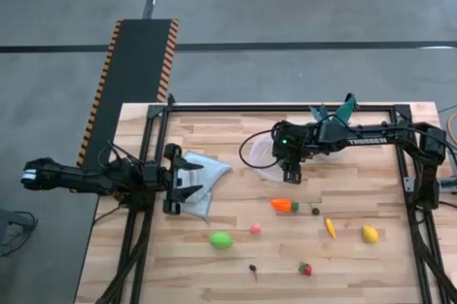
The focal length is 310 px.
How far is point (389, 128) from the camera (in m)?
0.714
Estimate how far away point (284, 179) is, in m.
0.917
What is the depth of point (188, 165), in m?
0.806
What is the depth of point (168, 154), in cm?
81.0
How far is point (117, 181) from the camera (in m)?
0.749
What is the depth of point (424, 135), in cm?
72.0
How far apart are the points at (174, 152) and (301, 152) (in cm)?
35.1
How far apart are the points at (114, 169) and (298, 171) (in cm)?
49.8
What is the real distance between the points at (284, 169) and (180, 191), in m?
0.309
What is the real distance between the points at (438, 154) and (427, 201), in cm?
26.8
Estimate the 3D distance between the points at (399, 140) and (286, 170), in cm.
34.3
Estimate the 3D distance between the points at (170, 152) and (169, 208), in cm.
14.7
